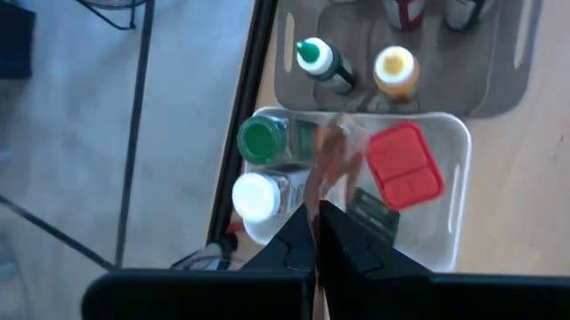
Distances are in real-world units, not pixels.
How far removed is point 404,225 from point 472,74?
16.5 centimetres

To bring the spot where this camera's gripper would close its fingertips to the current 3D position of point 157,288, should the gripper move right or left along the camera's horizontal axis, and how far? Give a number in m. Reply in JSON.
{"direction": "left", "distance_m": 0.026}

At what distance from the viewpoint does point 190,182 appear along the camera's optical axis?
1498mm

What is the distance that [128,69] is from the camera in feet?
5.349

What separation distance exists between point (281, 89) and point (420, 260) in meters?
0.252

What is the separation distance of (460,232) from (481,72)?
0.520 feet

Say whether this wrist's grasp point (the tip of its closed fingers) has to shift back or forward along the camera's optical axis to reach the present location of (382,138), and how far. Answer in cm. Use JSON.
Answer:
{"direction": "forward", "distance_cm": 12.3}

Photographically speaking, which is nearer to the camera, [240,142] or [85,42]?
[240,142]

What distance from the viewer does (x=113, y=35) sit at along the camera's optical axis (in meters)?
1.665

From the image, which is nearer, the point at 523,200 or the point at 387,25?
the point at 523,200

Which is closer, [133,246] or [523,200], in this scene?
[523,200]

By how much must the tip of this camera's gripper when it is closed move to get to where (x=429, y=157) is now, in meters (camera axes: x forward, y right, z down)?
(0.113, 0.100, -0.023)

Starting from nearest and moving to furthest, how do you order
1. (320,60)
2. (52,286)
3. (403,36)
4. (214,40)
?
(320,60) < (403,36) < (214,40) < (52,286)

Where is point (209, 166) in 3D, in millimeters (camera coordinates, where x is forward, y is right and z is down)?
(1441, -389, 19)

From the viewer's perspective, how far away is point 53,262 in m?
2.109

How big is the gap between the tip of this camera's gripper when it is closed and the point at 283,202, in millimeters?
164

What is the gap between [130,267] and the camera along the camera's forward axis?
174.4 cm

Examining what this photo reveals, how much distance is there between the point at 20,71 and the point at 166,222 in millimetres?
1620

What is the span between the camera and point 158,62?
1.535 m

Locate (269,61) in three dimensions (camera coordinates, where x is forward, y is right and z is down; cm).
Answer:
(36.0, -2.3, -12.7)

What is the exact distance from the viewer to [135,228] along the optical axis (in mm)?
1697

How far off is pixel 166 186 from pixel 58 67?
48.22 inches

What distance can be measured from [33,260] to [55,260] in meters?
0.314

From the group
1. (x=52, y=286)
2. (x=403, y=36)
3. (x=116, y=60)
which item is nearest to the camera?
(x=403, y=36)

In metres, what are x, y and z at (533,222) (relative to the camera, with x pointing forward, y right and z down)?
(0.266, 0.229, 0.056)

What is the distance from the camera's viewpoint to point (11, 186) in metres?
2.278

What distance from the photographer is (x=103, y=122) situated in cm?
175.4
